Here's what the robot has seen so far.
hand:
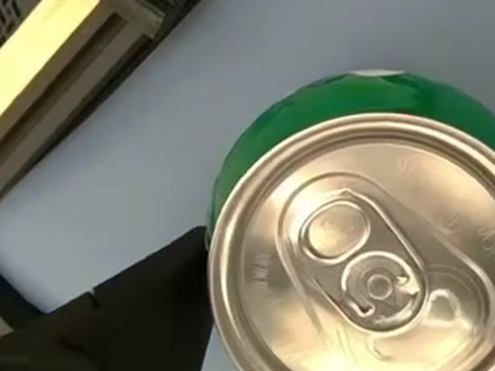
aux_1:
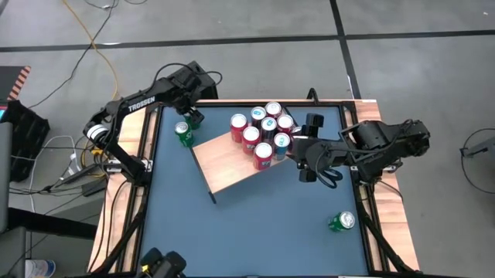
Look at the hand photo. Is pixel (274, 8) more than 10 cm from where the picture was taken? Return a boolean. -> True
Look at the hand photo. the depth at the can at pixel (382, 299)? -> 8.3 cm
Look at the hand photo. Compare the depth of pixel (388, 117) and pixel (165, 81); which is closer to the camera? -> Pixel (388, 117)
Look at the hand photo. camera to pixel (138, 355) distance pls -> 7.4 cm
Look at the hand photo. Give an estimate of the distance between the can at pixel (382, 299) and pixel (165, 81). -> 16.7 cm
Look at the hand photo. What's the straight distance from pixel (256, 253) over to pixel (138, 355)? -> 2.4 cm
